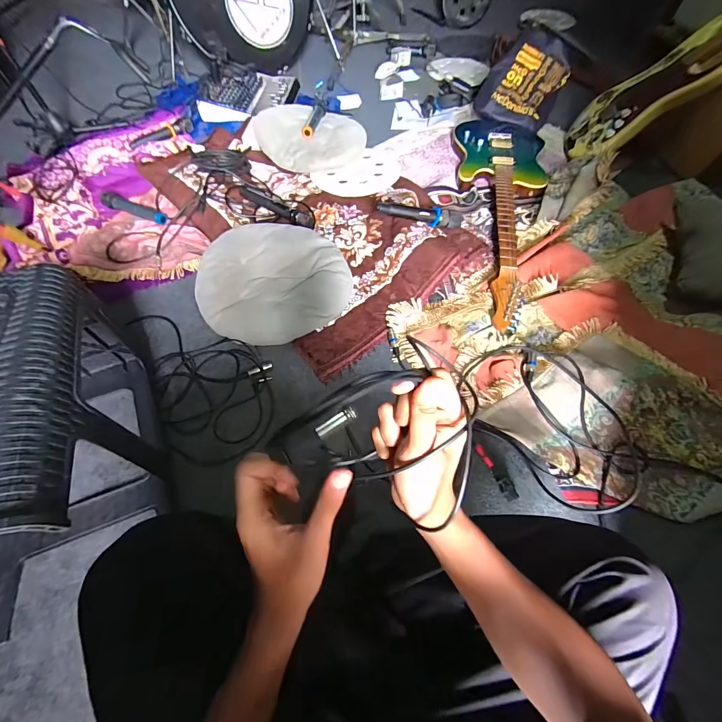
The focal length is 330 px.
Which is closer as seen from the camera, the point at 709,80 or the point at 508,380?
the point at 508,380

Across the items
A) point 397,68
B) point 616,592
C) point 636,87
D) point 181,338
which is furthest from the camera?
point 397,68

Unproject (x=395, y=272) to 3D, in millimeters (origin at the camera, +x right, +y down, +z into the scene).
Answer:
(90, -231, 846)

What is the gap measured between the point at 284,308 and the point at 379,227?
0.386 meters

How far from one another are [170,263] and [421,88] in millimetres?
1241

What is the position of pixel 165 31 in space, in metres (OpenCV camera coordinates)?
(-0.852, -1.437, 1.418)

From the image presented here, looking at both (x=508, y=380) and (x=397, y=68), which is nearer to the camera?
(x=508, y=380)

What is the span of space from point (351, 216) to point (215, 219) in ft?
1.263

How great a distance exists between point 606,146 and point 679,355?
0.692m

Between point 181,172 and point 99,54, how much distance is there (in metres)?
0.833

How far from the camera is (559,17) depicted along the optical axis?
5.816 ft

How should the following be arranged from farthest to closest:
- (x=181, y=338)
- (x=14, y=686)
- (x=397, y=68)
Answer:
1. (x=397, y=68)
2. (x=181, y=338)
3. (x=14, y=686)

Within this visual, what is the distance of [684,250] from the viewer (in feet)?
2.800

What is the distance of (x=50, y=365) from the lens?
416 millimetres

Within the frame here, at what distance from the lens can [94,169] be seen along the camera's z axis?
1117 millimetres

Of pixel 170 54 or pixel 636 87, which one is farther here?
pixel 170 54

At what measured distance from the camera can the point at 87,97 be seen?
1.306m

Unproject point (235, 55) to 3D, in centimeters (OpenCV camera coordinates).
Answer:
(-53.9, -130.7, 139.2)

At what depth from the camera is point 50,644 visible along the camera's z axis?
1.664 feet

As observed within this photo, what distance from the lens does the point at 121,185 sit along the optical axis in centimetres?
104.9

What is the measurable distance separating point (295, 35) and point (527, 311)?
1.605 meters

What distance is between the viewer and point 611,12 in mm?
1239

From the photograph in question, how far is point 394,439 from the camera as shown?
278 mm
